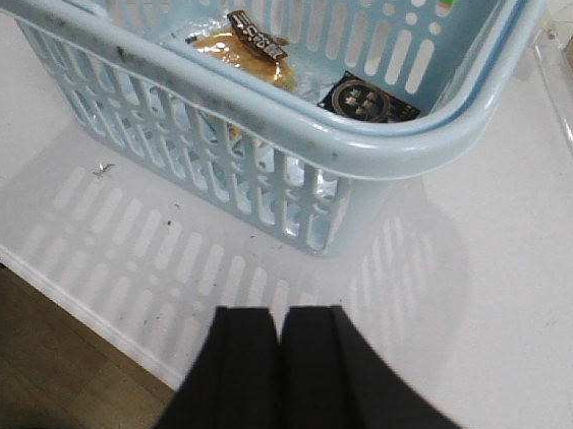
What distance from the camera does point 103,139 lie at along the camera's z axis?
0.41 meters

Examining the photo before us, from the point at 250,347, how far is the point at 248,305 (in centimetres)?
26.7

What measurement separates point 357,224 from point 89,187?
222 mm

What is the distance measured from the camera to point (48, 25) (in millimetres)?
247

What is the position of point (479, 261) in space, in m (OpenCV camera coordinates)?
(0.147, 0.036, 0.388)

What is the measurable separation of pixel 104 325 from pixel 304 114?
0.23 metres

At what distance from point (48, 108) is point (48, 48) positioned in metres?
0.14

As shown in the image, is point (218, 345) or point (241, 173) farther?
point (241, 173)

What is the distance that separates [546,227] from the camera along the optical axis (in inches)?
15.97

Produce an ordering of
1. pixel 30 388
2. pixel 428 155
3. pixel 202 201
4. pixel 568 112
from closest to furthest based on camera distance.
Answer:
pixel 428 155
pixel 202 201
pixel 568 112
pixel 30 388

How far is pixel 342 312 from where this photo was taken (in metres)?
0.11

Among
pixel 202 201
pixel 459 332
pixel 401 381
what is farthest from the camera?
pixel 202 201

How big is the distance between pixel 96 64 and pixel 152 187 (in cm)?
12.5

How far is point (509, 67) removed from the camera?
22.9 centimetres

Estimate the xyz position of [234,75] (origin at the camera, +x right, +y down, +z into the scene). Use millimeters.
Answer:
(-23, -60, 217)

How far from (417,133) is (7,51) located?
426mm

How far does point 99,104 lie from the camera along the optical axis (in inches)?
13.82

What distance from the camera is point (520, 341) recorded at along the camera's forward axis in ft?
1.18

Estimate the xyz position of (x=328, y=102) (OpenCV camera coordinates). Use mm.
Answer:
(34, -92, 412)

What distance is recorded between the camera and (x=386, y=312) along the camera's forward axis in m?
0.36

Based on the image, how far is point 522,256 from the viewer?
391 millimetres

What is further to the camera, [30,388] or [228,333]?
[30,388]
